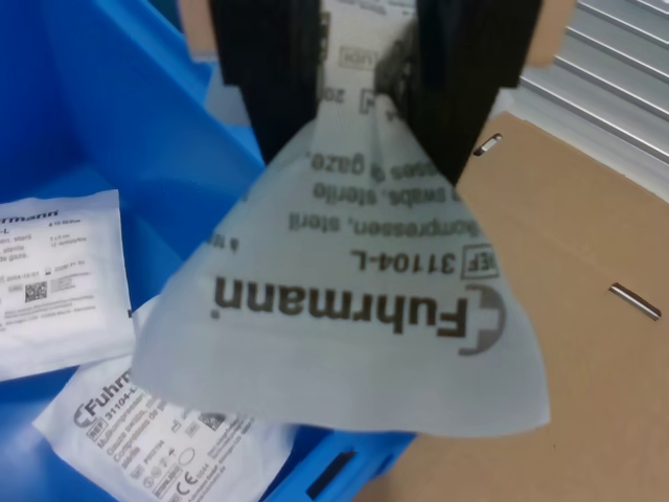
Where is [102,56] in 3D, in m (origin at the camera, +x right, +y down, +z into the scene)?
(-0.087, -0.072, 0.242)

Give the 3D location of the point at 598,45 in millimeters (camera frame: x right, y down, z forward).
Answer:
(196, -154, 491)

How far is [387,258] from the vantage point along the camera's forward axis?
3.79 inches

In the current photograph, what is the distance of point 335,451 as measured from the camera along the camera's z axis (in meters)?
0.22

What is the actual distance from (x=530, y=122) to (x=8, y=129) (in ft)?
1.01

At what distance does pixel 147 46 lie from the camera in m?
0.21

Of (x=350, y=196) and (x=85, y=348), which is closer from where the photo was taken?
(x=350, y=196)

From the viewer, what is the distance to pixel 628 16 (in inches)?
20.39

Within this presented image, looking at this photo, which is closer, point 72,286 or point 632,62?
point 72,286

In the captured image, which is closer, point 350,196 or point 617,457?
point 350,196

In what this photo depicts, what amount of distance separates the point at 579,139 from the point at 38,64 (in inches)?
12.52

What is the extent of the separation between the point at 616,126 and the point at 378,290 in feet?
1.28

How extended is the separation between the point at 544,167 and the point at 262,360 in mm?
339

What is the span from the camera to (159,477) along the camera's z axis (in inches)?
8.96

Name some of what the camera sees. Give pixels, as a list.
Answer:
- small white-and-clear crinkly packet (355, 325)

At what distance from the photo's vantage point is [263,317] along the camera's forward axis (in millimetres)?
95

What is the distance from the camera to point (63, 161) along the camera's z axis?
1.055ft

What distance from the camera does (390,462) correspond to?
8.85 inches
